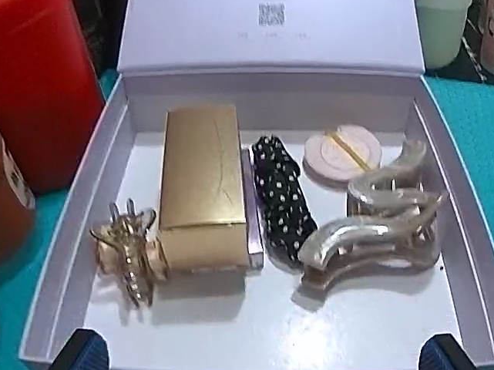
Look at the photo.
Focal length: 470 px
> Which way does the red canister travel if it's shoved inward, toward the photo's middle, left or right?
right
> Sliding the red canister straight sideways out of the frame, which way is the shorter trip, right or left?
left
